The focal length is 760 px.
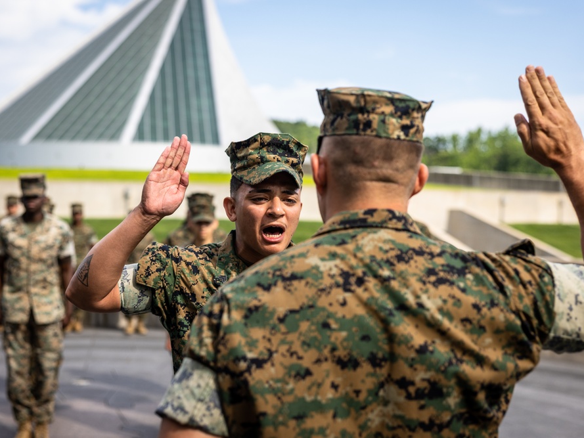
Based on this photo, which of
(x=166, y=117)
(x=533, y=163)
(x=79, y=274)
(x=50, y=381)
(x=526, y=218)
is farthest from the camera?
(x=533, y=163)

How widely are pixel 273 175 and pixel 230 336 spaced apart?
1675 mm

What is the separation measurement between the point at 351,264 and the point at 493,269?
37 cm

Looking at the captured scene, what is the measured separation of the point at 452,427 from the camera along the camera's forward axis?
1881 mm

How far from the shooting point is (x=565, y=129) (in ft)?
6.86

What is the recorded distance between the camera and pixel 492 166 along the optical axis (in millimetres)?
69461

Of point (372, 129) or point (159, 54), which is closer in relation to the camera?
point (372, 129)

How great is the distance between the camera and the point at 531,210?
24.3 m

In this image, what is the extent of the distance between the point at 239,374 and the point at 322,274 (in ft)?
1.04

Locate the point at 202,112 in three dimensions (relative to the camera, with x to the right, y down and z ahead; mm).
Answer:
(-4757, -5625, 40309)

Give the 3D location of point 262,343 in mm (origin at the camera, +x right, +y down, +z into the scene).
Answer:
(-69, 293, 1791)

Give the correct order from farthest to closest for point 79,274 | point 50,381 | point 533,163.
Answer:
1. point 533,163
2. point 50,381
3. point 79,274

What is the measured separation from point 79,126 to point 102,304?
37766mm

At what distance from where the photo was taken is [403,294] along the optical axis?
1856mm

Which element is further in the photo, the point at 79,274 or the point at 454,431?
the point at 79,274

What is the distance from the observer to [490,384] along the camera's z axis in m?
1.89

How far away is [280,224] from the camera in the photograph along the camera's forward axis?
3.36 metres

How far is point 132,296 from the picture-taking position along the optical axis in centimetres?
308

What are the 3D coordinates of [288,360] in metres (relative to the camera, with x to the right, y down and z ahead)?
(-0.01, 0.33, 1.80)

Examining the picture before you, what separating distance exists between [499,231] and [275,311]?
17.4 metres

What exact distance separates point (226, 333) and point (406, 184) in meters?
0.62

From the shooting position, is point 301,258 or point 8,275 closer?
point 301,258

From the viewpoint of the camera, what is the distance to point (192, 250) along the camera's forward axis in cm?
335
